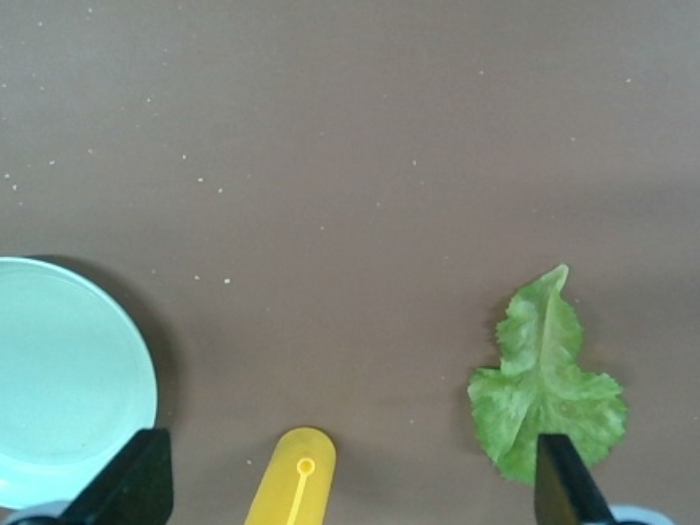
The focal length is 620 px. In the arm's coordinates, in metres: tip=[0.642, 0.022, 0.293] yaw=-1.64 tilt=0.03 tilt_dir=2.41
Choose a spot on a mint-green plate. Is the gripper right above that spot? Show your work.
Mint-green plate: pixel (20, 370)
Where the gripper would land: (390, 245)
Gap right in the image ≈ -0.283 m
Gap up in the image ≈ -0.092 m
Image right, in the arm's axes = (cos(yaw), sin(yaw)) = (cos(-1.64), sin(-1.64)) = (-0.069, -0.998)
Image up, in the arm's axes = (-sin(yaw), cos(yaw)) = (0.998, -0.069)
Move = gap right × image right + gap up × image up = -0.283 × (-0.069, -0.998) + (-0.092) × (0.998, -0.069) = (-0.072, 0.289) m
Goal = tip + move = (0.642, 0.022) + (-0.072, 0.289) = (0.570, 0.311) m
Distance to move = √((-0.072)² + 0.289²) = 0.298 m
Lined up (within 0.02 m)? 0.298 ≥ 0.02, so no
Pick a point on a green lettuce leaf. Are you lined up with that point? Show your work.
Green lettuce leaf: pixel (537, 394)
Where the gripper would land: (390, 245)
Gap right in the image ≈ 0.107 m
Gap up in the image ≈ -0.113 m
Image right, in the arm's axes = (cos(yaw), sin(yaw)) = (cos(-1.64), sin(-1.64)) = (-0.069, -0.998)
Image up, in the arm's axes = (-sin(yaw), cos(yaw)) = (0.998, -0.069)
Move = gap right × image right + gap up × image up = 0.107 × (-0.069, -0.998) + (-0.113) × (0.998, -0.069) = (-0.120, -0.099) m
Goal = tip + move = (0.642, 0.022) + (-0.120, -0.099) = (0.522, -0.077) m
Distance to move = √((-0.120)² + (-0.099)²) = 0.156 m
Lined up (within 0.02 m)? 0.156 ≥ 0.02, so no
